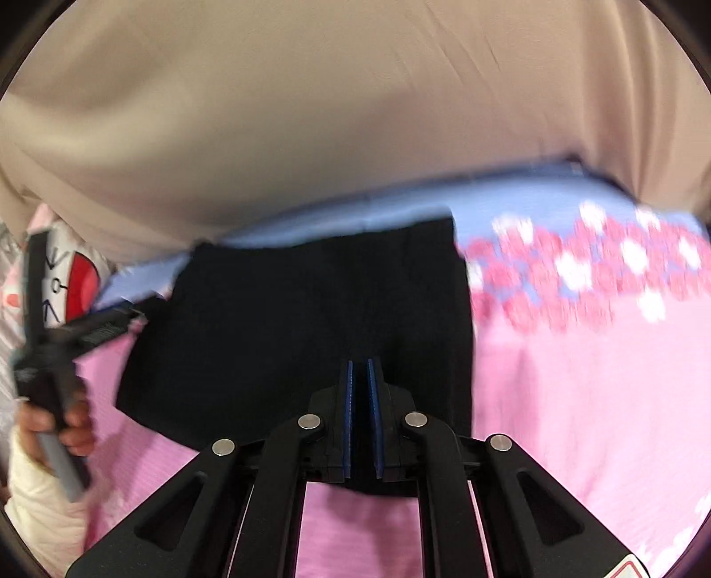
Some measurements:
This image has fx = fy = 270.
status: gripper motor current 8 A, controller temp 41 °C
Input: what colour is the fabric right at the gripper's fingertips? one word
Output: Black
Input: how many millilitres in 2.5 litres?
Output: 2.5 litres is 2500 millilitres.
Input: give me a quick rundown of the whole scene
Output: A piece of black fabric lies on a pink and blue floral bedspread, with the gripper's two fingers in front of it. On the left, a hand in a pale sleeve holds another dark gripper-like device, next to a white item with a cartoon face. A beige cloth hangs across the back.
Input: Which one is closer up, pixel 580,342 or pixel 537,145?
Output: pixel 580,342
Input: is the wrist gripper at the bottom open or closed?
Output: It's slightly open, with a narrow gap between the fingertips.
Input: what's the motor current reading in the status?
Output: 8 A
